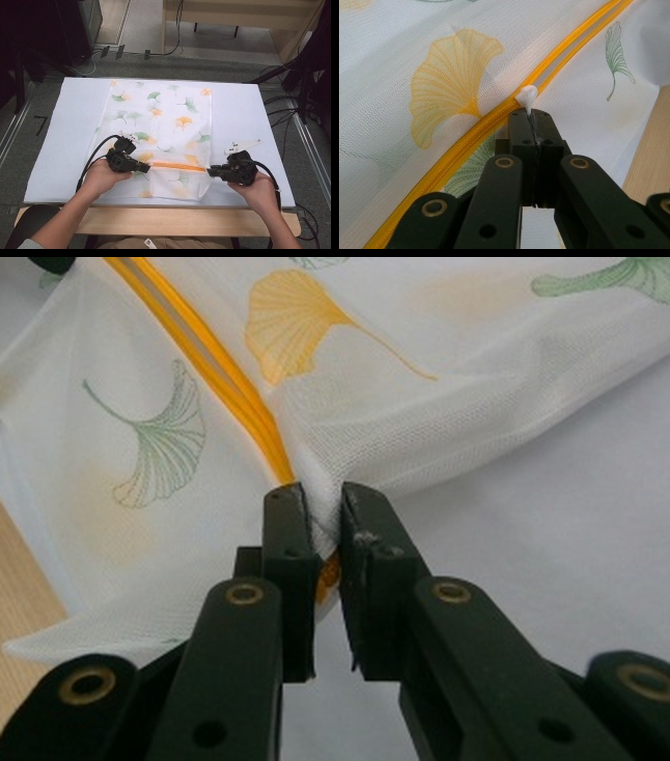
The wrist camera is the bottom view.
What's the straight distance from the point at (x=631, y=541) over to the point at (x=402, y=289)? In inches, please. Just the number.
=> 5.0
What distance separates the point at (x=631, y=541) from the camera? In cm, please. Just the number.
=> 14.6
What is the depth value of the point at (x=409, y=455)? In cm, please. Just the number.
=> 12.7
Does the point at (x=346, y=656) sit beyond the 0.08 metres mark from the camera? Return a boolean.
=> true
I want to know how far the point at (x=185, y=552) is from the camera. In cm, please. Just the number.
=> 16.6
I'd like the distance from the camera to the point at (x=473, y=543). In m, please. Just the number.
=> 0.151
